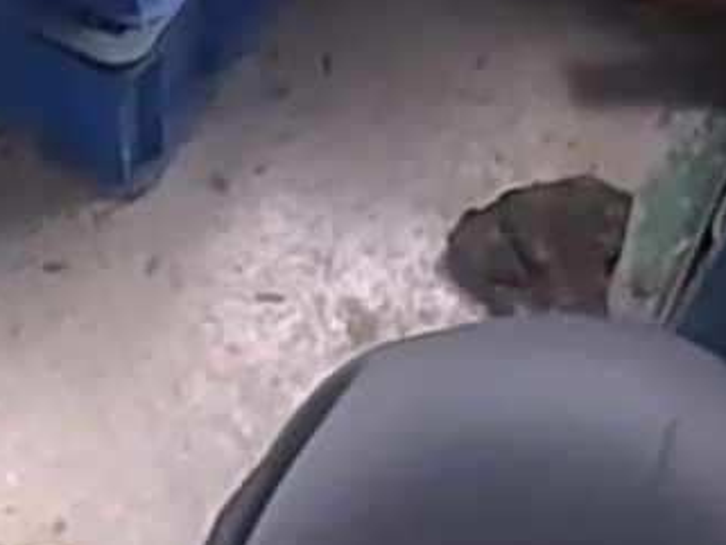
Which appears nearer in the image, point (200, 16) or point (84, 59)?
point (84, 59)

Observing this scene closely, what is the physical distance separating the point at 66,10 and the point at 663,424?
21.87 inches

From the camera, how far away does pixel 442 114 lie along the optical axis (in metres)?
1.00

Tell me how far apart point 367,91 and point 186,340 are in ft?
0.64

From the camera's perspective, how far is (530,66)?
101.9 centimetres

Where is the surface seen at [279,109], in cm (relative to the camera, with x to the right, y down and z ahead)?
(-4.9, -9.5, 100.1)

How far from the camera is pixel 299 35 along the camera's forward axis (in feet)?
3.31

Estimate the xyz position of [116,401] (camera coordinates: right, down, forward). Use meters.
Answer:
(-0.130, 0.068, 0.896)

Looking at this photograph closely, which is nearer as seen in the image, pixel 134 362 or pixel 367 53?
pixel 134 362

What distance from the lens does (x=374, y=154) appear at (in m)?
0.99

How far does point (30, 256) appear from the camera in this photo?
0.93 meters

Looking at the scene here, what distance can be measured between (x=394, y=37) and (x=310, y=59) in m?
0.05

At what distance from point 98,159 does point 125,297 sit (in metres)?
0.08

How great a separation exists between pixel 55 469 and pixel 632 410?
54.8cm

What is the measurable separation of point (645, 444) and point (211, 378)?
554 millimetres

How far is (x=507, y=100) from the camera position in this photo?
1.01 metres

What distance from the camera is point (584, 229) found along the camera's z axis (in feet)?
3.08

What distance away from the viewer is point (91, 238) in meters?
0.94

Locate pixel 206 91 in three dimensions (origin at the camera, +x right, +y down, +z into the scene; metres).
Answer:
(-0.091, -0.106, 0.997)

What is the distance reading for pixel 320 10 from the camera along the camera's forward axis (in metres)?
1.01
